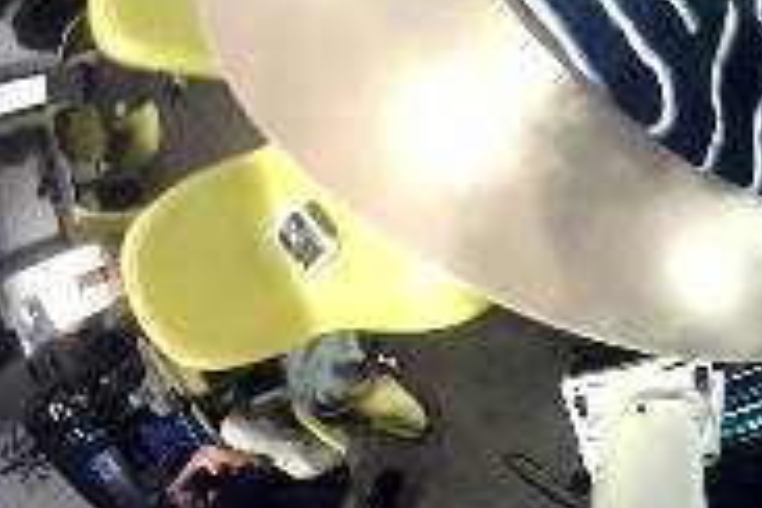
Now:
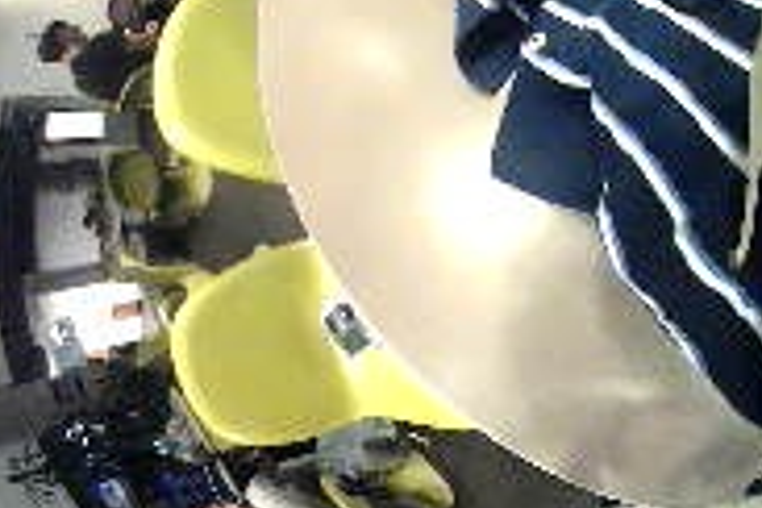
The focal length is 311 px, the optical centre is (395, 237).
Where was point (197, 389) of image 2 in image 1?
[151, 314]
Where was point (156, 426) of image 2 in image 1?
[132, 388]
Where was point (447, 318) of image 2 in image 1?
[364, 126]
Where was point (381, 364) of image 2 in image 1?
[337, 273]
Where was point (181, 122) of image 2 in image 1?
[114, 28]
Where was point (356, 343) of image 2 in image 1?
[310, 253]
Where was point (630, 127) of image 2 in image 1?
out of view
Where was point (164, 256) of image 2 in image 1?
[118, 207]
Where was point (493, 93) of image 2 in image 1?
out of view
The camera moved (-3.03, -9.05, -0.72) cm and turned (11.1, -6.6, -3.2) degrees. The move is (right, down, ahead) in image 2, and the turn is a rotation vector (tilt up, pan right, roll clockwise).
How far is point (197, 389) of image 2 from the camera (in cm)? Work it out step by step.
Same point in image 1: (151, 314)
Lens distortion: too large to triangulate
Depth by eye: about 56.8 cm
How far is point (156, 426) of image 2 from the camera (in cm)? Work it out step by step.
Same point in image 1: (132, 388)
Lens distortion: too large to triangulate
Depth by eye: about 288.2 cm
